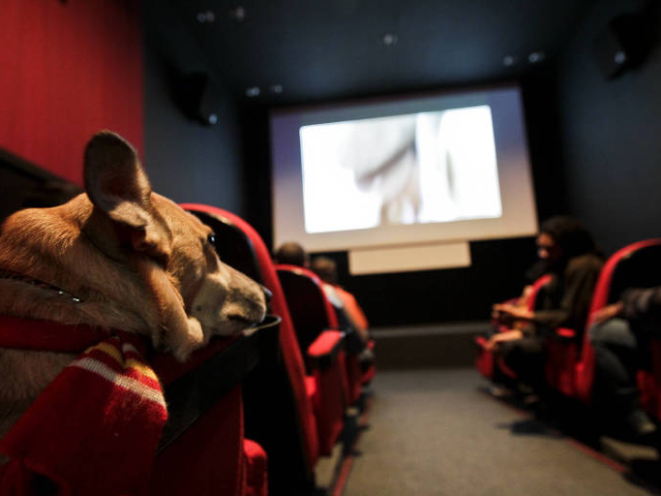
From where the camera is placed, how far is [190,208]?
1034 millimetres

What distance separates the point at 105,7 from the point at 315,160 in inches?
130

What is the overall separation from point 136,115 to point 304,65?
273cm

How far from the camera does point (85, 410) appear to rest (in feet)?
1.42

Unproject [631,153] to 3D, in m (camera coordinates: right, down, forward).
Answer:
(2.96, -0.93, 3.78)

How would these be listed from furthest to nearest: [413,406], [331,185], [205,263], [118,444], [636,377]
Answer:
[331,185] > [413,406] > [636,377] > [205,263] > [118,444]

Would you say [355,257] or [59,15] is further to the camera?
[355,257]

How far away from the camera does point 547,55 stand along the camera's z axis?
5050mm

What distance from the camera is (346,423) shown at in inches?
100

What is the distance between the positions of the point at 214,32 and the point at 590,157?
459 cm

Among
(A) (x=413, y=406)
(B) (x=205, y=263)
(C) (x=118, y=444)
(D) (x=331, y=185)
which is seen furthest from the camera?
(D) (x=331, y=185)

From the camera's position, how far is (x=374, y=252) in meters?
5.44

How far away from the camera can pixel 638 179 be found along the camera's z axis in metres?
3.72

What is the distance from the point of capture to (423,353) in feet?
15.6

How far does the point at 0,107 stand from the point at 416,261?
4.66 meters

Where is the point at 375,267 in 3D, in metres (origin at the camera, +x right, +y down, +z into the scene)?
(0.64, 0.28, 5.44)

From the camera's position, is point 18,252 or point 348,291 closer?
point 18,252

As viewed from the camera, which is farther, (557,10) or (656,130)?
(557,10)

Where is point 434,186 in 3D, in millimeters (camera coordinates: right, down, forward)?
(1415, -843, 5201)

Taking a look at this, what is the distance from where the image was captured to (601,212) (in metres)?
4.45

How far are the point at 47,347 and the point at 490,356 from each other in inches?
132

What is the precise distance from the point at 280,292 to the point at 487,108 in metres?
5.36

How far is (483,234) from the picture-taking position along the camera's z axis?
5258 millimetres
